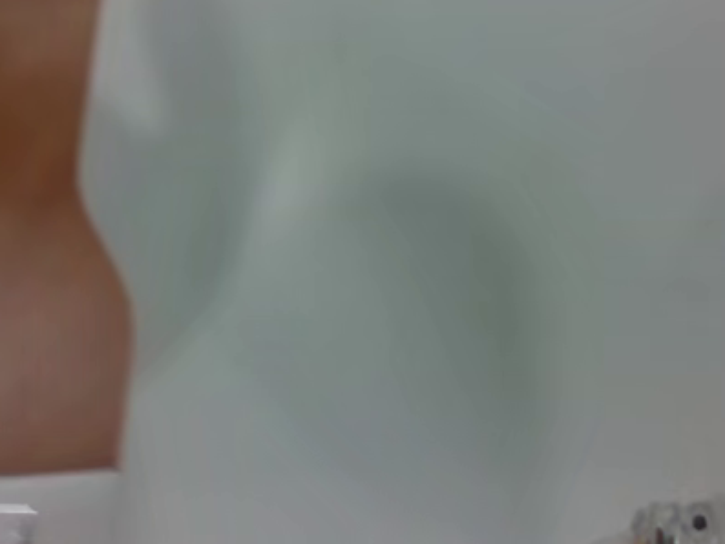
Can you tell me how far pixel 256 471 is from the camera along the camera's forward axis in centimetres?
30.9

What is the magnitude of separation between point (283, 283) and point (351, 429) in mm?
49

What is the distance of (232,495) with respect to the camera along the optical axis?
30.7cm

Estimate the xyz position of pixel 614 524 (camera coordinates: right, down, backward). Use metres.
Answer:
(0.067, 0.067, -0.292)

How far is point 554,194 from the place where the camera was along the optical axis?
32.5cm

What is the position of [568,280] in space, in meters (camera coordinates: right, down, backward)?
(0.059, 0.002, -0.316)

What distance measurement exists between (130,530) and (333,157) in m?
0.12

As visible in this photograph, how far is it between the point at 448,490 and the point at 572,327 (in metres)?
0.06

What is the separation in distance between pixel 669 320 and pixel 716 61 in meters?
0.08

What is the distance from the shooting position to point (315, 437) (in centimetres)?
31.0

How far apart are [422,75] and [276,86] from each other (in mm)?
46

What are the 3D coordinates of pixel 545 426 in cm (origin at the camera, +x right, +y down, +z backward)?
(5.0, 4.2, -30.3)

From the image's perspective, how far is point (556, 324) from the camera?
1.024 ft

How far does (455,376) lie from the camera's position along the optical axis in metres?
0.31

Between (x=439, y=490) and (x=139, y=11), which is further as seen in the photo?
(x=139, y=11)

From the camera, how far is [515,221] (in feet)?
1.06

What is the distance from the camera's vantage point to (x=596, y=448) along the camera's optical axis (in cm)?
29.9

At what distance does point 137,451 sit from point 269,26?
14.1cm

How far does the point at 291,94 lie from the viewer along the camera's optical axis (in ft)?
1.14
